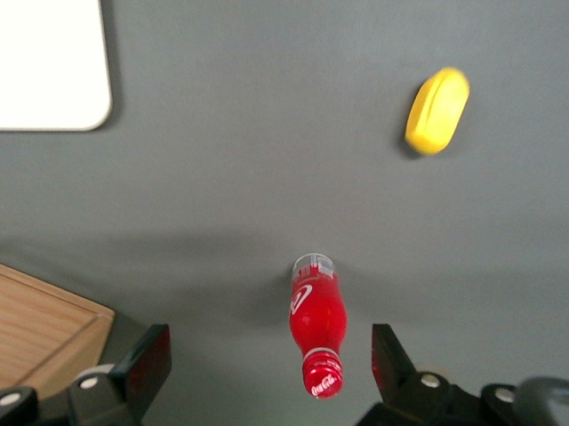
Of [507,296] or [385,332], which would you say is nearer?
[385,332]

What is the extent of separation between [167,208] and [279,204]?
0.126 meters

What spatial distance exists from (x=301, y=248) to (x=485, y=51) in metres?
0.281

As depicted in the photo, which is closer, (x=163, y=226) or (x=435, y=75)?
(x=435, y=75)

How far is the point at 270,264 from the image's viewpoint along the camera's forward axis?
1.308 feet

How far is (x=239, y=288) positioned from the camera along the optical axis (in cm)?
40.6

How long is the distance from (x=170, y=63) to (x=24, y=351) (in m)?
0.312

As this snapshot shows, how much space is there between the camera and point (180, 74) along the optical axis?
0.351 metres

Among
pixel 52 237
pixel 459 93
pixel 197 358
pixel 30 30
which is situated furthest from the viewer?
pixel 197 358

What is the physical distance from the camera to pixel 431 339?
0.418 metres

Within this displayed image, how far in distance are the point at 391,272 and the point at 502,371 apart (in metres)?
0.201

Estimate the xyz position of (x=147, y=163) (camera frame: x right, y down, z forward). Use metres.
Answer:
(-0.154, -0.055, 0.373)

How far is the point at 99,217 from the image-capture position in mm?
387

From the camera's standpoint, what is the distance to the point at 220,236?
39.1cm

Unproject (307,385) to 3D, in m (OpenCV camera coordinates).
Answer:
(0.013, 0.117, 0.232)

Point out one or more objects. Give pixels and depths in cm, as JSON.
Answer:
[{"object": "coke bottle", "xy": [317, 329], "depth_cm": 26.7}]

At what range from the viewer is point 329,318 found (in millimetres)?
278

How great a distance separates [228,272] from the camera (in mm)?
401
